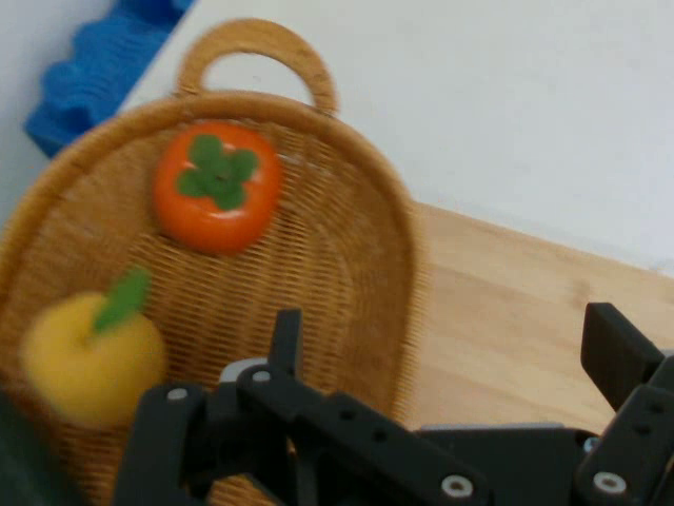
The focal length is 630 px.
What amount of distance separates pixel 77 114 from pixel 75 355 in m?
0.351

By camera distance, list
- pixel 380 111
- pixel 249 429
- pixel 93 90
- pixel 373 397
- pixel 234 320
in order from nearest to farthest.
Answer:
pixel 249 429 < pixel 373 397 < pixel 234 320 < pixel 380 111 < pixel 93 90

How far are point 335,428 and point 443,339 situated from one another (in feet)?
1.118

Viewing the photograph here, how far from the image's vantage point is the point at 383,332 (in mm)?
408

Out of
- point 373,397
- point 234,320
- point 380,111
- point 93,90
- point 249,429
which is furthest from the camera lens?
point 93,90

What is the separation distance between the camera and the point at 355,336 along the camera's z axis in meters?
0.429

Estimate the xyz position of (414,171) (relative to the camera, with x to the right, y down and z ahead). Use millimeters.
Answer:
(61, -65, 508)

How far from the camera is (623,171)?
50.8 cm

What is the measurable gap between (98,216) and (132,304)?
0.099m

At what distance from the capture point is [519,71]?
21.38 inches

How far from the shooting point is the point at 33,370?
35.4 cm

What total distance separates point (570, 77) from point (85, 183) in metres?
0.395

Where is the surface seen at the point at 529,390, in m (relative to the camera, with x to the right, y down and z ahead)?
(0.128, 0.093, 0.429)

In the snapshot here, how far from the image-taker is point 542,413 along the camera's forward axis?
1.389ft

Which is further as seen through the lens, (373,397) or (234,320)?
(234,320)

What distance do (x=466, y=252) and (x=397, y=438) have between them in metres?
0.370

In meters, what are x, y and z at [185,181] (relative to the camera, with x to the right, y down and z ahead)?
(-0.097, -0.045, 0.407)

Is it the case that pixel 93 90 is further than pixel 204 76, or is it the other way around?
pixel 93 90

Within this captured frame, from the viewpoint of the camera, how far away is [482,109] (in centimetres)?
52.9

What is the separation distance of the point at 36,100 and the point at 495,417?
543 millimetres

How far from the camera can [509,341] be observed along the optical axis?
17.36 inches

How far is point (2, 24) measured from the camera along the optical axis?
61.2 cm
